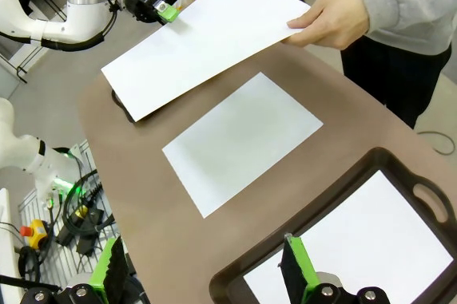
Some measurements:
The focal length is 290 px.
<question>Tell me: the paper at (236, 142) or the sheet at (374, 242), which is nearer the camera?</question>
<answer>sheet</answer>
<question>Could you tell me how long the paper at (236, 142) is in the real world? (Unit: cm) Leave out the unit.</question>
<answer>29.2</answer>
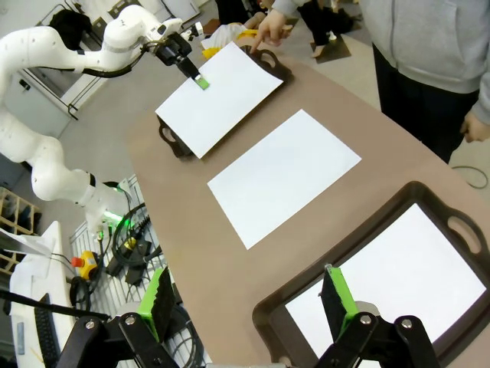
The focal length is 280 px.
<question>Tell me: the paper at (200, 115) or the sheet at (279, 175), which is nearer the camera?</question>
<answer>sheet</answer>
<question>Could you tell me how long the sheet at (279, 175) is in the real world? (Unit: cm) Leave out the unit.</question>
<answer>29.4</answer>
